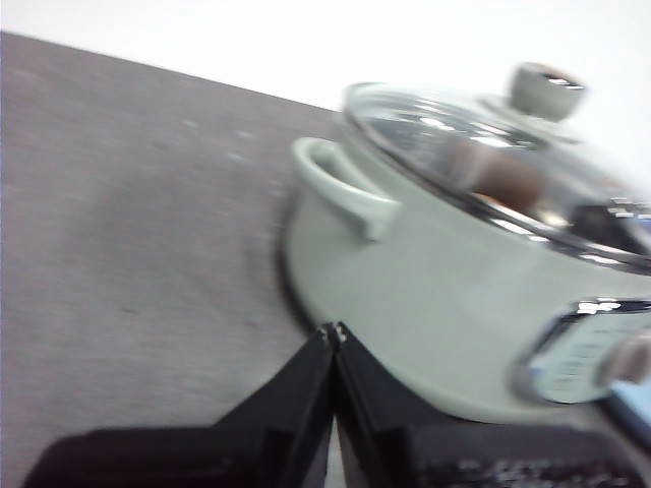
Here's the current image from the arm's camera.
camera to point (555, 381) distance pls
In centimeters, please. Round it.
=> Approx. 24 cm
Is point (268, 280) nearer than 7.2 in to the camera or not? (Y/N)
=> N
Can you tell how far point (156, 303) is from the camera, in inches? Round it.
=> Approx. 11 in
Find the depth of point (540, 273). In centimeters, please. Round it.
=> Approx. 21 cm
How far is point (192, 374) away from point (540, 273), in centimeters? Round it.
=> Approx. 19 cm
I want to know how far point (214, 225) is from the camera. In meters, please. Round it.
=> Approx. 0.39 m
